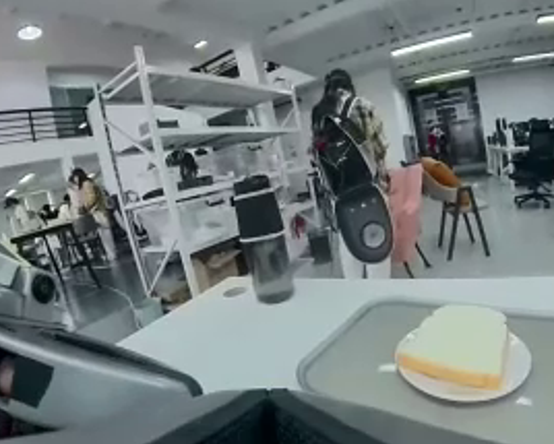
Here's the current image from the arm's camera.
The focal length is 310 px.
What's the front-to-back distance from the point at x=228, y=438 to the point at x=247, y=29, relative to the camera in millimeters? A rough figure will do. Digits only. 3550
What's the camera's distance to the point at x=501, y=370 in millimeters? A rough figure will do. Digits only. 260
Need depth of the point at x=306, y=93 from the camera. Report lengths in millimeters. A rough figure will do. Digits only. 5784
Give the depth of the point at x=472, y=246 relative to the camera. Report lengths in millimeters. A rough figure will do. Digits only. 2691
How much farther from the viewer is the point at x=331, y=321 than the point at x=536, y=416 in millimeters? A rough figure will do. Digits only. 293
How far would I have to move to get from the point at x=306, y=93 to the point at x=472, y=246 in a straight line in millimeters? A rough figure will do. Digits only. 4296
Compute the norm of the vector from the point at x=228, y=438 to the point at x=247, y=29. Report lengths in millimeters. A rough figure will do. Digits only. 4365
